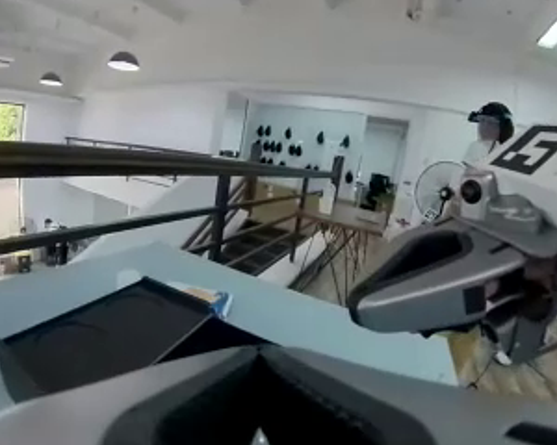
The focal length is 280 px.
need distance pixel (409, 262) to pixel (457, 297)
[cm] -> 5.4 cm
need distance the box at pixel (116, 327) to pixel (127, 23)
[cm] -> 600.5 cm
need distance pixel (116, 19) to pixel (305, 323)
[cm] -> 593.9 cm
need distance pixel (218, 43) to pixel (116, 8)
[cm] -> 190.2 cm
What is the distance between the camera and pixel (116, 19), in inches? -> 153.8 in
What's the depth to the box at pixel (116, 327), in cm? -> 29.8 cm
